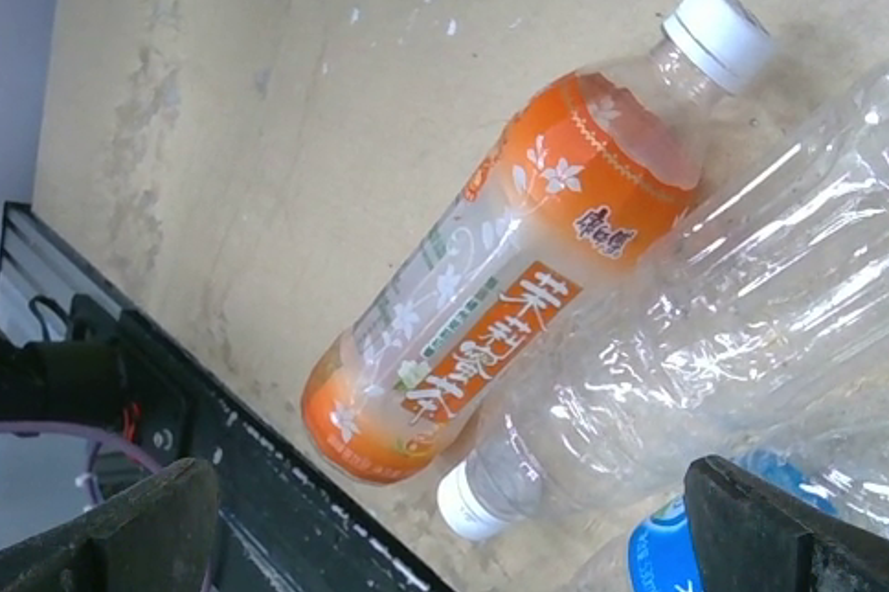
Input: If the hand sits mid-frame, which side of it, left or right, has less room to spare because of the orange bottle @ x=586, y=182?
1) right 2) left
Output: 1) right
Input: If you swept your gaze across the photo from one side edge to the other, which edge, right or left, should you start from to reach the orange bottle @ x=586, y=182 as early as possible?
1) left 2) right
Output: 2) right
